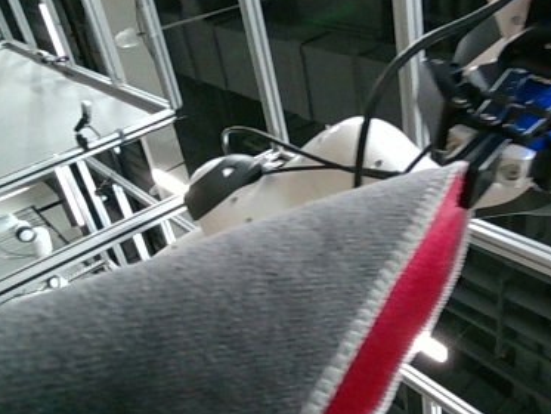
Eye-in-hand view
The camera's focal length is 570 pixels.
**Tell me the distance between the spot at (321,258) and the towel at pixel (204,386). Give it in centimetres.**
4.4 cm

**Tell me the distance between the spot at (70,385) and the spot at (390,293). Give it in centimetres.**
8.0 cm

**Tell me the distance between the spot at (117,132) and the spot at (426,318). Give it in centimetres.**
216.3 cm

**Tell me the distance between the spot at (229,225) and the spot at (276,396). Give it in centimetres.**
51.7 cm

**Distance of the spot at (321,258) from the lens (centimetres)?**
15.3 cm

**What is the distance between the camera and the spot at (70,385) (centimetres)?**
12.9 cm

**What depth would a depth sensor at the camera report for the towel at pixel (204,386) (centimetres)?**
13.6 cm

